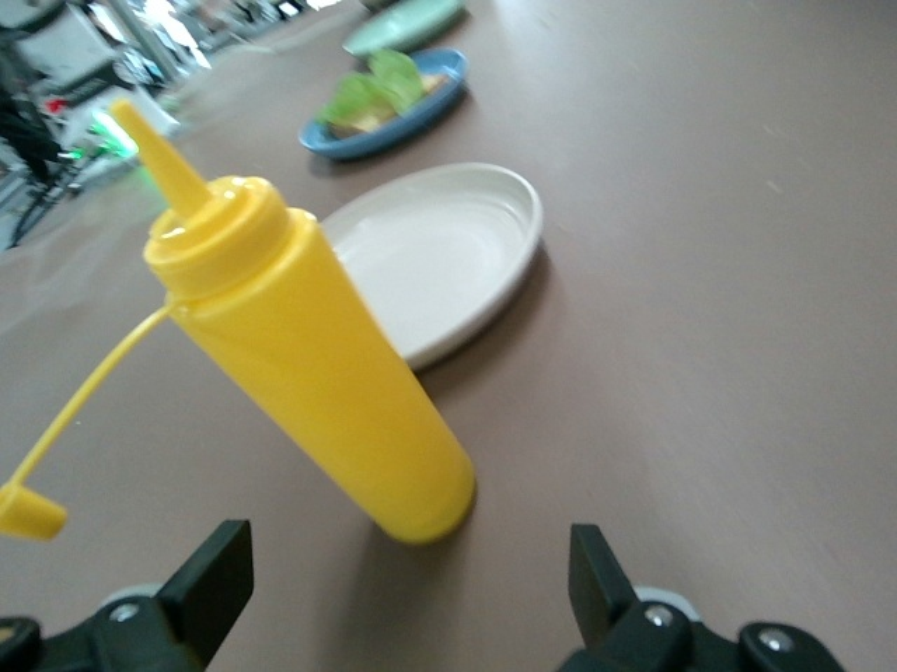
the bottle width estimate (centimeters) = 4.5
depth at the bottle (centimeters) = 13.5
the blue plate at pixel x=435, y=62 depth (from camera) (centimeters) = 61.9
